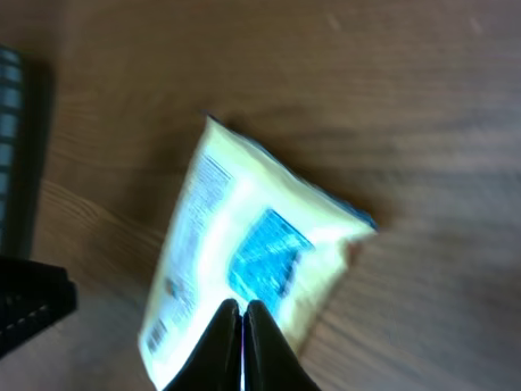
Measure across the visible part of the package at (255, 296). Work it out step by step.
Real size ≈ 11.4 cm
Edge pixels: (166, 239), (307, 330)
Apparent size = √((307 - 166)² + (330 - 239)²) = 168 px
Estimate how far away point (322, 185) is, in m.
0.21
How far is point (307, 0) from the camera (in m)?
0.21
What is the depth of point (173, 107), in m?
0.29
